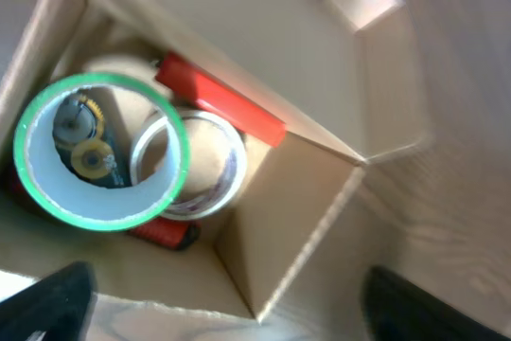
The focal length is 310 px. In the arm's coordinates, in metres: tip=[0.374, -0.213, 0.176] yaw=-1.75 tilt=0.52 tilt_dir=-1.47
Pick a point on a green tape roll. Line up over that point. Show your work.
Green tape roll: pixel (98, 208)
Going straight down, the gripper lands at: (119, 152)
Offset right in the image: about -0.024 m
Offset up in the image: about -0.017 m
Image right, in the arm's axes = (cos(yaw), sin(yaw)) = (cos(-1.75), sin(-1.75)) = (-0.178, -0.984)
Image up, in the arm's axes = (-sin(yaw), cos(yaw)) = (0.984, -0.178)
Move = offset right * image right + offset up * image up = -0.024 * (-0.178, -0.984) + (-0.017) * (0.984, -0.178) = (-0.012, 0.027) m
New position = tip + move = (0.374, -0.213) + (-0.012, 0.027) = (0.362, -0.186) m
Length of the move = sqrt((-0.012)^2 + 0.027^2) = 0.030 m
Already lined up (within 0.02 m)? 0.030 >= 0.02, so no
